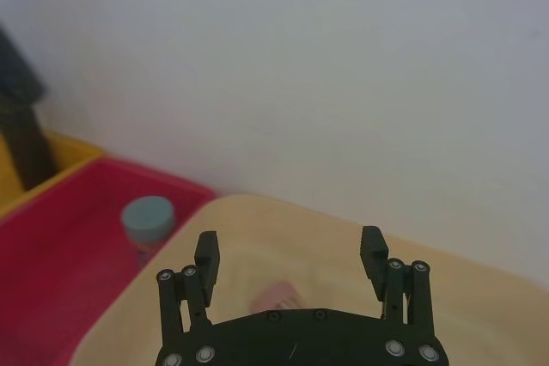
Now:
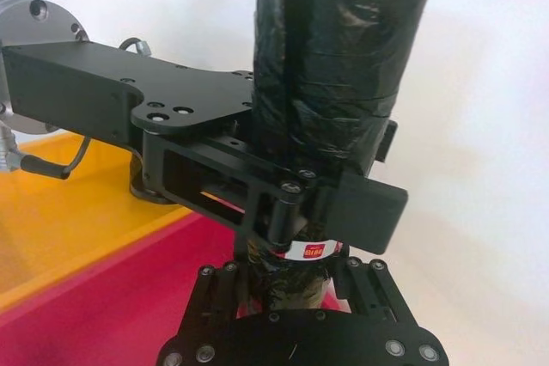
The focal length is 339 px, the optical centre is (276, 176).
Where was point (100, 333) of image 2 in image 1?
[19, 290]
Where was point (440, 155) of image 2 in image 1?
[206, 27]
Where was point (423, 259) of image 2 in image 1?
[242, 116]
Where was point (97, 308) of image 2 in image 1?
[9, 270]
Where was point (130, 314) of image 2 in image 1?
[45, 269]
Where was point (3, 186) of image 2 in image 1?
out of view
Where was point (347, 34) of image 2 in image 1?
out of view
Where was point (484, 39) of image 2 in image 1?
out of view
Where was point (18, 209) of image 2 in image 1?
out of view
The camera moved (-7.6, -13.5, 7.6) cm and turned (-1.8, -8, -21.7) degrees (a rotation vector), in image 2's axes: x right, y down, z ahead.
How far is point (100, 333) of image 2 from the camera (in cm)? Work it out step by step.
Match in image 1: (19, 290)
Lens distortion: small
Corrected for the turn = (19, 290) rotated by (1.8, 8, 21.7) degrees = (68, 184)
Disparity in y = 184 − 333 = -149 px
Pixels from centre = 184 − 176 = 8 px
Depth = (focal length × move down − pixels from centre × move ahead) ÷ disparity = (339 × (-13.5) − 8 × 7.6) ÷ (-149) = (-4576.5 − 60.8) ÷ (-149) = -4637.3 ÷ (-149) = 31.1 cm
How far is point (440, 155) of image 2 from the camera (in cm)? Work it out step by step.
Match in image 1: (206, 27)
Lens distortion: small
Corrected for the turn = (206, 27) rotated by (1.8, 8, 21.7) degrees = (315, 9)
Disparity in y = 9 − 155 = -146 px
Pixels from centre = 9 − 176 = -167 px
Depth = (focal length × move down − pixels from centre × move ahead) ÷ disparity = (339 × (-13.5) − (-167) × 7.6) ÷ (-146) = (-4576.5 − (-1269.2)) ÷ (-146) = -3307.3 ÷ (-146) = 22.7 cm
